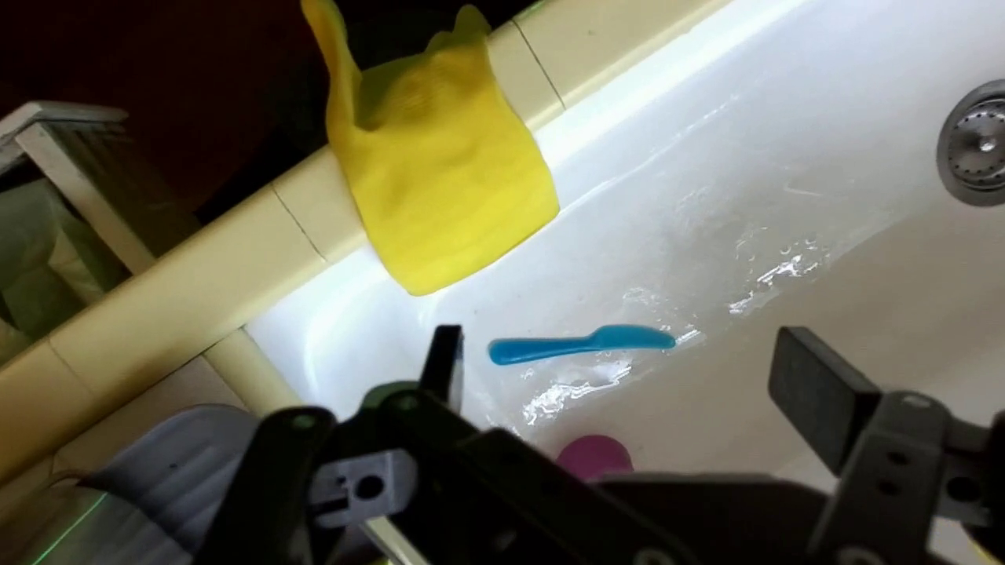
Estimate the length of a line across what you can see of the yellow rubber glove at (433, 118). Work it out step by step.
Physical span ≈ 9.3 cm
Edges: (337, 159), (501, 90)
Apparent span = √((501 − 337)² + (159 − 90)²) = 178 px
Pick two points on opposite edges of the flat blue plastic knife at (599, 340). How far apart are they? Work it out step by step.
Physical span ≈ 17.2 cm
Edges: (488, 352), (671, 334)
Apparent span = √((671 − 488)² + (352 − 334)²) = 184 px
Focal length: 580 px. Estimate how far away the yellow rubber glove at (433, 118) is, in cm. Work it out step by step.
Depth = focal length × physical span / apparent span = 580 × 9.3 / 178 = 30.3 cm
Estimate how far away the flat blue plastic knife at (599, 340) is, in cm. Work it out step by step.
Depth = focal length × physical span / apparent span = 580 × 17.2 / 184 = 54.2 cm
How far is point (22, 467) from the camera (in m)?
0.34
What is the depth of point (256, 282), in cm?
32.0
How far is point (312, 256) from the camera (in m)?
0.32
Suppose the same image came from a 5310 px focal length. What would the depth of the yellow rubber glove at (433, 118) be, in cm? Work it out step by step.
Depth = focal length × physical span / apparent span = 5310 × 9.3 / 178 = 277.4 cm
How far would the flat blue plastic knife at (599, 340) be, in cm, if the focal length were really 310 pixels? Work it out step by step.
Depth = focal length × physical span / apparent span = 310 × 17.2 / 184 = 29.0 cm
